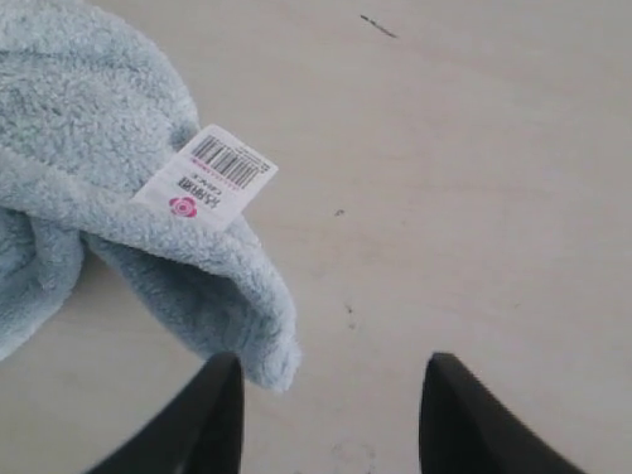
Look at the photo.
The picture puts the spot at pixel (x=288, y=332) at a depth of 18 cm.
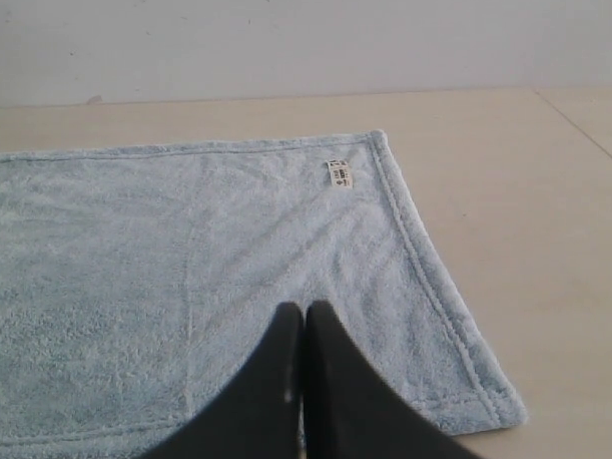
The picture puts the spot at pixel (x=427, y=238) at a depth of 39 cm.
